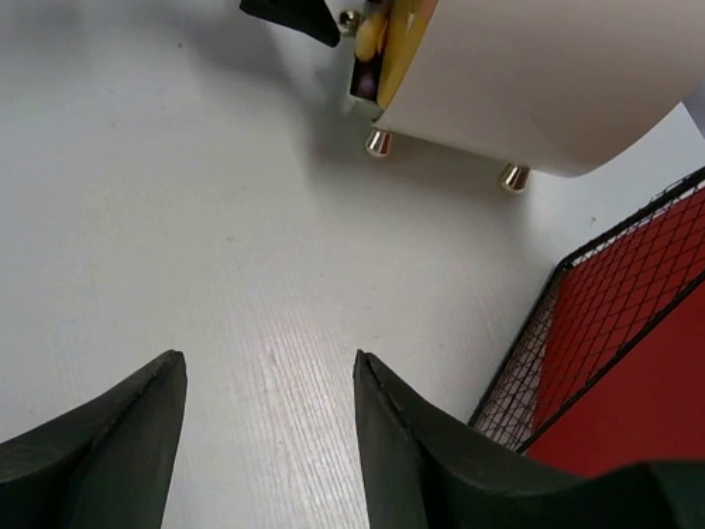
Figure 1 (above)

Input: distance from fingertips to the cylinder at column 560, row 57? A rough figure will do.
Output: about 29 cm
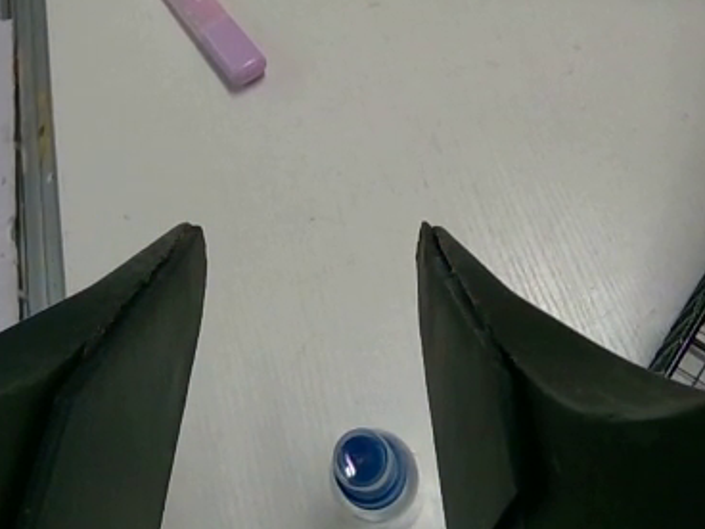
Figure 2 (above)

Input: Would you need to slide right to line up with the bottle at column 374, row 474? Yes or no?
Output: yes
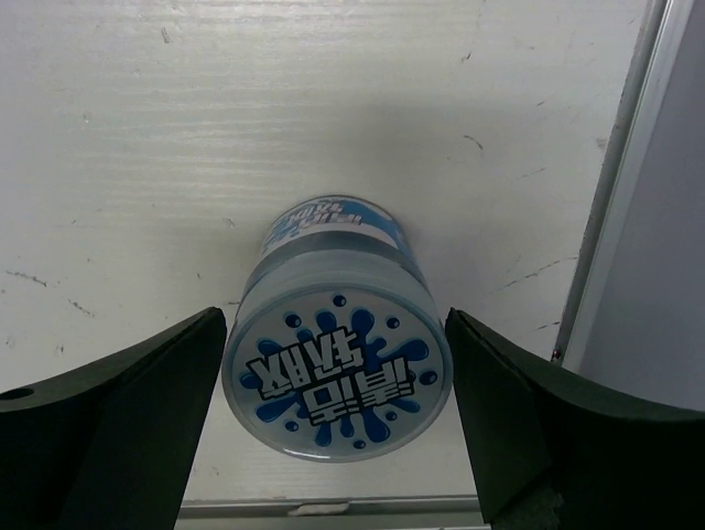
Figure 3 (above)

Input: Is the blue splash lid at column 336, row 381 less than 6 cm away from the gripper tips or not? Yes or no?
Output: yes
